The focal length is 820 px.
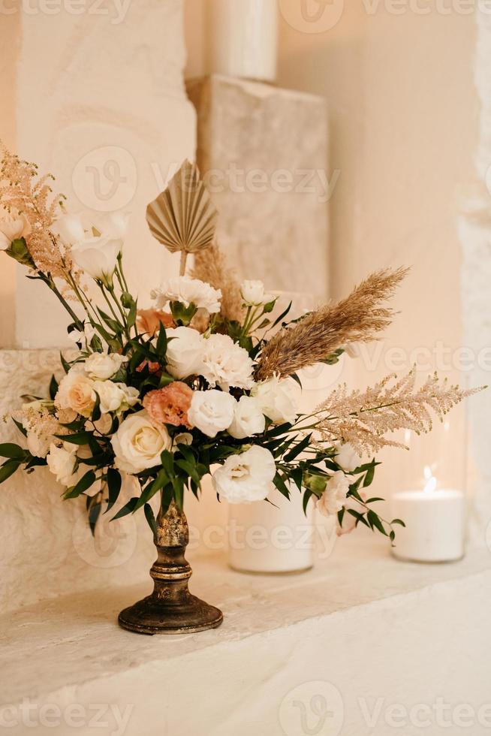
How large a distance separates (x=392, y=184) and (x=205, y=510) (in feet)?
2.21

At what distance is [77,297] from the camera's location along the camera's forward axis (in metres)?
1.00

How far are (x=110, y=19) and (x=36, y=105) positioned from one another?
19 cm

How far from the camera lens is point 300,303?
1.36 m

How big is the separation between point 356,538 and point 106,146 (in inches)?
32.5

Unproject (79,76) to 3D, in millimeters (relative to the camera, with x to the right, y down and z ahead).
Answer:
(-240, -422, 1192)

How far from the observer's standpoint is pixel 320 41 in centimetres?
161

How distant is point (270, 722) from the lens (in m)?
0.99

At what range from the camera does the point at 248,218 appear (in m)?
1.46

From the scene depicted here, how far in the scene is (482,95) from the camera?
4.53 feet

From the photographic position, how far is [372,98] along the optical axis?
1.52 m

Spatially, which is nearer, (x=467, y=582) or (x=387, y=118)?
(x=467, y=582)

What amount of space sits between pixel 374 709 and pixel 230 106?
0.99m

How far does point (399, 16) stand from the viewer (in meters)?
1.47

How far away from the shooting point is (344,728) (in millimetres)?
1073

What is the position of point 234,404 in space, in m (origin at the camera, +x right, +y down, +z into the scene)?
(-0.01, 0.04, 0.90)

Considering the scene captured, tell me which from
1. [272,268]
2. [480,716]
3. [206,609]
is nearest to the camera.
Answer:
[206,609]

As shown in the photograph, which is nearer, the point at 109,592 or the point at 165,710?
the point at 165,710

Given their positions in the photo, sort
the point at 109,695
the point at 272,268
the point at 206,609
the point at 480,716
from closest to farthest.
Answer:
the point at 109,695 → the point at 206,609 → the point at 480,716 → the point at 272,268

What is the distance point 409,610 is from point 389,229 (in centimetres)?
68

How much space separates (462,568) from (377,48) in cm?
93

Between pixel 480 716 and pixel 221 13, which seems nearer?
pixel 480 716

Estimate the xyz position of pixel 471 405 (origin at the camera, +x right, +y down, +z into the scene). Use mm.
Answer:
(385, 65, 1403)
